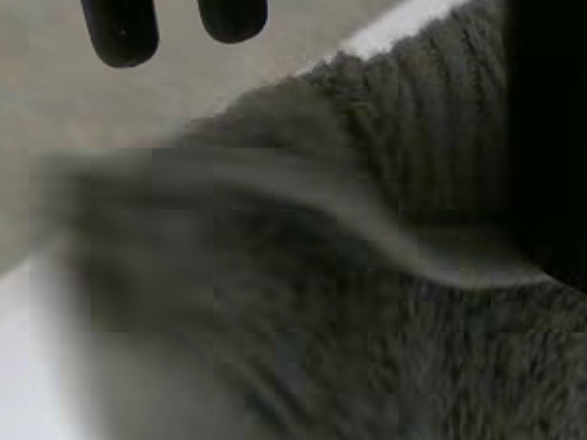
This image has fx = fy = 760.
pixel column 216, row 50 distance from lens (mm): 667
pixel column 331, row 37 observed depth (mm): 697
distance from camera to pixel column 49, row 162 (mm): 643
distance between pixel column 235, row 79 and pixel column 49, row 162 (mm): 182
